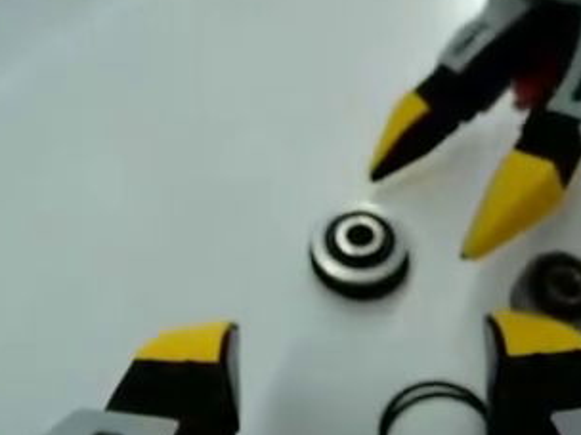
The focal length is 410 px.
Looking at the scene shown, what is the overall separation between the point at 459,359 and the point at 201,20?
1.220ft

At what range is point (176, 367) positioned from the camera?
9.4cm

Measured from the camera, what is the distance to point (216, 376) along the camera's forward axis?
91 mm

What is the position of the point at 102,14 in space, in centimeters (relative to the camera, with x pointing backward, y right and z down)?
(-42.3, -24.6, -23.5)

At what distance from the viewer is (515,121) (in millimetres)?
230

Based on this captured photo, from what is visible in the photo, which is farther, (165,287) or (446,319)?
(165,287)

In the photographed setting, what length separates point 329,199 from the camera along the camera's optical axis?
213 mm

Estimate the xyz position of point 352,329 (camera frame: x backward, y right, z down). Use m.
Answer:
(-0.169, 0.025, 0.049)

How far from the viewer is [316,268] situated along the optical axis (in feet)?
0.579

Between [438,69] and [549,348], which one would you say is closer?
[549,348]

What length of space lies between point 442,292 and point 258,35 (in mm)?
271

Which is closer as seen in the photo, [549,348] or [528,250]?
[549,348]

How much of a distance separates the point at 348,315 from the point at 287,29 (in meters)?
0.266

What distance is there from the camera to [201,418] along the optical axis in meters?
0.077

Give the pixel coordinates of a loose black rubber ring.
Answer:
(440, 434)

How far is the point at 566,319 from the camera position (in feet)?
0.437

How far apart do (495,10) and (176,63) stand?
253 millimetres

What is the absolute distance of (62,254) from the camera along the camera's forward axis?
0.687 feet
